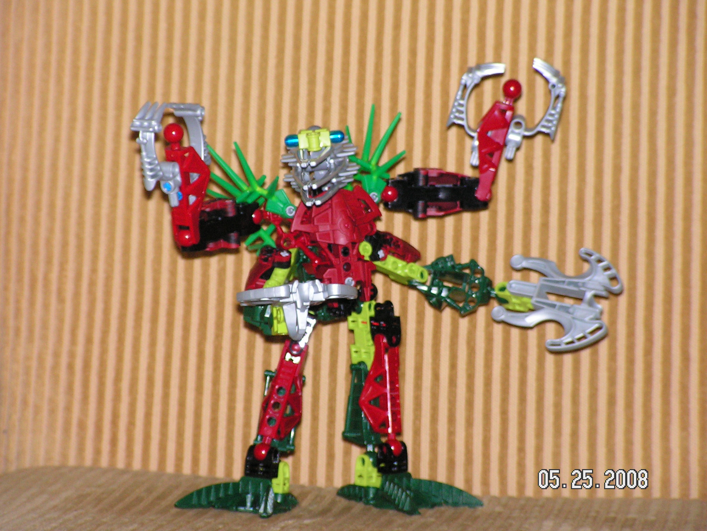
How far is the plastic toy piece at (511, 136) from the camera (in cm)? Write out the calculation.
Edge pixels: (487, 63), (487, 200)
True size ≈ 7.4 cm
Size in pixels = 200 - 63 = 137 px
Focal length ≈ 3570 px
Distance from the camera = focal length × true size / size in pixels = 3570 × 7.4 / 137 = 192.8 cm
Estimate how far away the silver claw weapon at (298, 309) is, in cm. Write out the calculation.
Edge pixels: (243, 305), (348, 285)
True size ≈ 5.5 cm
Size in pixels = √((348 - 243)² + (305 - 285)²) = 107 px
Distance from the camera = focal length × true size / size in pixels = 3570 × 5.5 / 107 = 183.5 cm
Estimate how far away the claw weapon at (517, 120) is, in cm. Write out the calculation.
Edge pixels: (450, 111), (561, 111)
True size ≈ 5.9 cm
Size in pixels = 561 - 450 = 111 px
Distance from the camera = focal length × true size / size in pixels = 3570 × 5.9 / 111 = 189.8 cm
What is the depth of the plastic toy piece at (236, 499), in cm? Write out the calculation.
Edge pixels: (190, 492), (296, 505)
True size ≈ 5.8 cm
Size in pixels = √((296 - 190)² + (505 - 492)²) = 107 px
Distance from the camera = focal length × true size / size in pixels = 3570 × 5.8 / 107 = 193.5 cm
